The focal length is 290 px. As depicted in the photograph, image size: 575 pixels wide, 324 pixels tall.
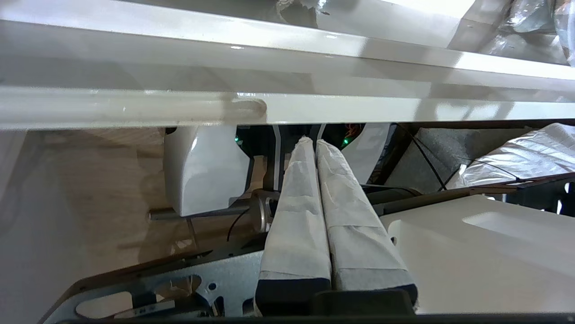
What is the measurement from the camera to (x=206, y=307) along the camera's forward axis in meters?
0.248

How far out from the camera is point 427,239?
0.300m

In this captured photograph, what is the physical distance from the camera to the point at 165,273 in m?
0.241

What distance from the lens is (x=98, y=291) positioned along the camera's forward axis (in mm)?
224

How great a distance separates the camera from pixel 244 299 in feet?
0.880

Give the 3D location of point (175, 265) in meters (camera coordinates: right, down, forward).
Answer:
(-0.098, 0.086, 0.251)

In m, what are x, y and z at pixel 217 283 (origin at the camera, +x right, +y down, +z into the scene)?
(-0.063, 0.102, 0.256)

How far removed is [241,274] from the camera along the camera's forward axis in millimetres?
264

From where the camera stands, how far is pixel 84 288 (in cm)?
22.8

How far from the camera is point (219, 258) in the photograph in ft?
0.849

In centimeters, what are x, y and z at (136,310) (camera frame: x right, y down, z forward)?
(-12.2, 11.5, 23.2)

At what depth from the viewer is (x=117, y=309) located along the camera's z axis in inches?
9.04
